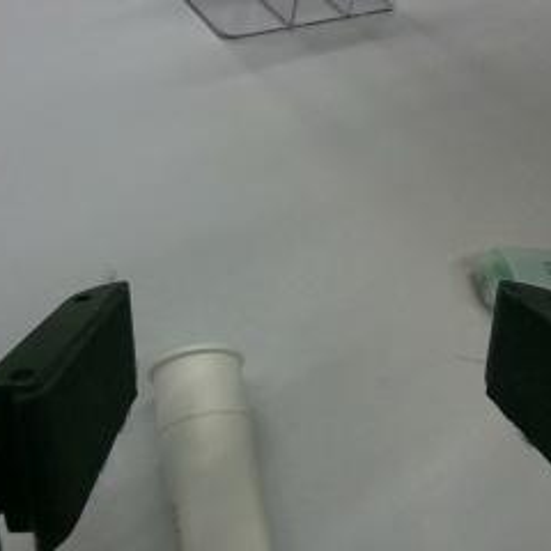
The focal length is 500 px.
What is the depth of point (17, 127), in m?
0.200
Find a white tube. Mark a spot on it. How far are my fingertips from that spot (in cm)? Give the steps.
Where the fingertips would meet: at (318, 304), depth ≈ 11.2 cm
White tube: at (210, 441), depth ≈ 11.8 cm
Forward = object depth - fingertip depth = 11.8 - 11.2 = 0.6 cm
Right of the fingertips ≈ -2.5 cm
Down from the fingertips ≈ 3.3 cm
Straight-line distance = √(forward² + right² + down²) = √(0.6² + (-2.5)² + 3.3²) = 4.2 cm
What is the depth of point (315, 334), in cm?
16.5
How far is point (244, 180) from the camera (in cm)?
20.3
